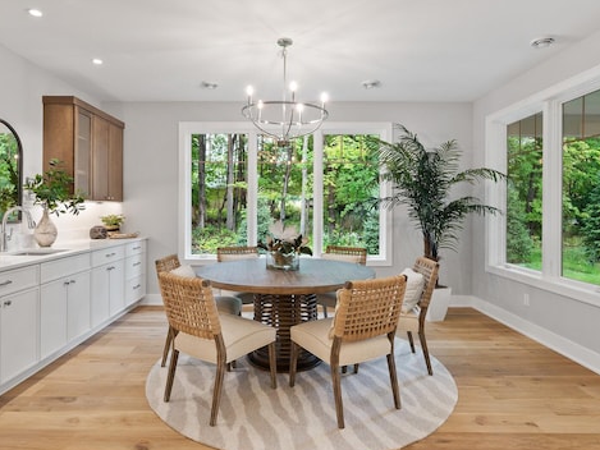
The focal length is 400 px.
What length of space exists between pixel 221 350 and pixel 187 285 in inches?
17.1

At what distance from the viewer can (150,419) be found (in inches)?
94.6

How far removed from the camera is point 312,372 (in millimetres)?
3064

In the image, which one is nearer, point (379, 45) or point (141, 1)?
point (141, 1)

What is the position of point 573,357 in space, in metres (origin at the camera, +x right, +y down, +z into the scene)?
(2.30, 1.11, 3.50)

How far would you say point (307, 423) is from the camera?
7.76 feet

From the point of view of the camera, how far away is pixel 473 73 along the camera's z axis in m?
4.14

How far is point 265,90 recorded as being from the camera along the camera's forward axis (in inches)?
179

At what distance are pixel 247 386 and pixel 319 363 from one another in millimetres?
652

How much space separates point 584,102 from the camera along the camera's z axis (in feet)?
11.8

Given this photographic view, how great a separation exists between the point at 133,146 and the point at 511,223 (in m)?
4.69

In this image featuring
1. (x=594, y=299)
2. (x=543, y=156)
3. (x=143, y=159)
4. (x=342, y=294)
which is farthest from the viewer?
(x=143, y=159)

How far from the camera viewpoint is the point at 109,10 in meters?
2.75

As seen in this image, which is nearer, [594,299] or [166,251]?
[594,299]

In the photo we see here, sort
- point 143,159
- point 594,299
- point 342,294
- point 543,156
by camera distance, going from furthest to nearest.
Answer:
1. point 143,159
2. point 543,156
3. point 594,299
4. point 342,294

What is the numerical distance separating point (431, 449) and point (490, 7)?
2826mm

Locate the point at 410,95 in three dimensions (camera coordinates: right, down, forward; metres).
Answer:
(1.32, -1.57, 4.89)

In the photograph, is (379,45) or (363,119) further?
(363,119)

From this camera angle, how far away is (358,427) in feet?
7.67

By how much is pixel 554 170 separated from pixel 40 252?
4.73m

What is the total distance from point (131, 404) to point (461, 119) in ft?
15.9

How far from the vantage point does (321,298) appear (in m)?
3.68

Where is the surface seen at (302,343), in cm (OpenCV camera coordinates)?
(1, 76, 261)
